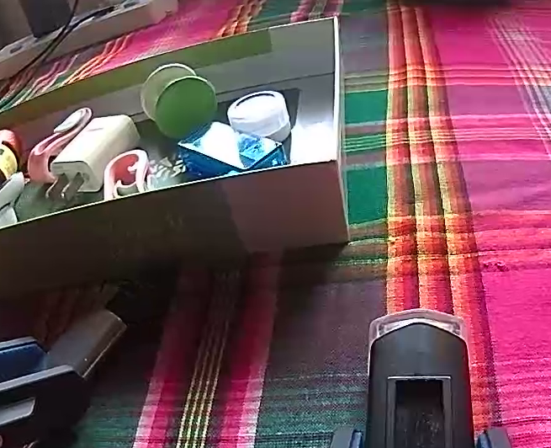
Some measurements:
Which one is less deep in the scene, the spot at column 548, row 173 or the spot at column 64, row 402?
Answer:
The spot at column 64, row 402
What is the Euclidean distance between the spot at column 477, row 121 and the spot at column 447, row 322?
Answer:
0.139 metres
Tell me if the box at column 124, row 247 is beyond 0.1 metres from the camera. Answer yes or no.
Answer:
Yes
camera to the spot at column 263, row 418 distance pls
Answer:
0.138 metres
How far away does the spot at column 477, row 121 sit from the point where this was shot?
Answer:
0.229 metres
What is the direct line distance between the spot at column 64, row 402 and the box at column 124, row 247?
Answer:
0.064 metres
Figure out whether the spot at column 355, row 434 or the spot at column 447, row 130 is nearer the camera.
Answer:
The spot at column 355, row 434
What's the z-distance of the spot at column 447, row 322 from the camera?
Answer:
0.123 metres
